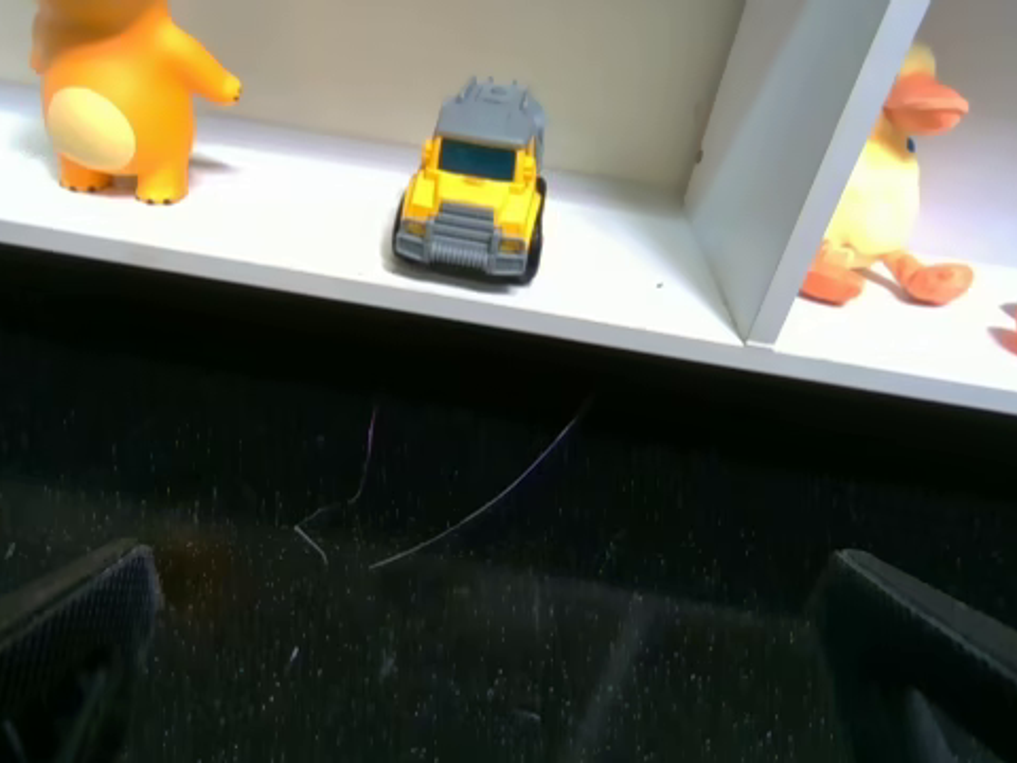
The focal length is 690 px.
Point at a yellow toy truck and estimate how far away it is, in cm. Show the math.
Location: (471, 181)
Opposite edges: (459, 272), (503, 86)
Size in the image = sqrt((503 - 459)^2 + (272 - 86)^2) = 191 px
Real size ≈ 8.5 cm
Distance = focal length * real size / size in the image = 690 * 8.5 / 191 = 30.7 cm
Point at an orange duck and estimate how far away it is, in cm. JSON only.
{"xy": [119, 90], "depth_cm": 29.5}
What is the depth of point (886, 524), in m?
0.352
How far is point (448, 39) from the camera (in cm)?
41.4
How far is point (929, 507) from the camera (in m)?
0.368
